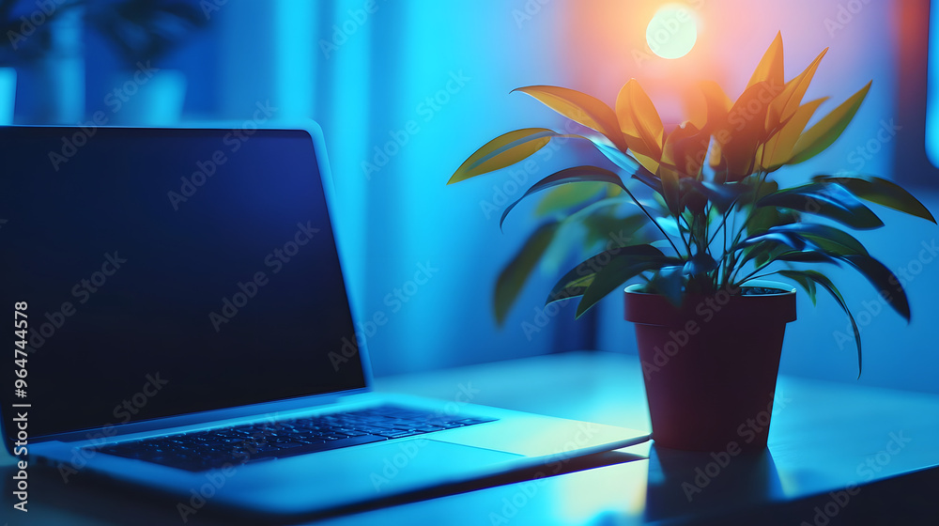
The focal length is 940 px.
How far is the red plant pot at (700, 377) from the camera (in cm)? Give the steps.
Endpoints: (624, 316), (796, 316)
Actual size ~ 15.3 cm
Apparent size = 796 - 624 = 172 px
Depth = focal length * actual size / apparent size = 940 * 15.3 / 172 = 83.6 cm
